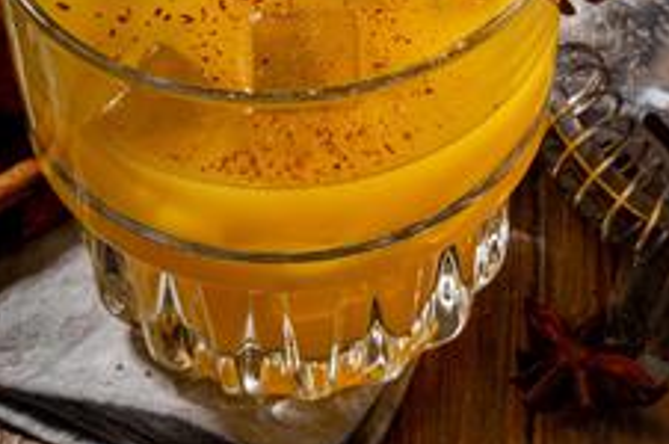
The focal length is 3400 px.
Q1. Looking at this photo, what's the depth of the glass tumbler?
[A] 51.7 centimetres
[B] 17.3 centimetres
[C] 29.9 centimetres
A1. A

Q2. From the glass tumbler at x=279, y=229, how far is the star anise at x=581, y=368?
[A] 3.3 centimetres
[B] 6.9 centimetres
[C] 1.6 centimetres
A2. B

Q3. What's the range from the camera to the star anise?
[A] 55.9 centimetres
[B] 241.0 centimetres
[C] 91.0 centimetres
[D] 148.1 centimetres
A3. A

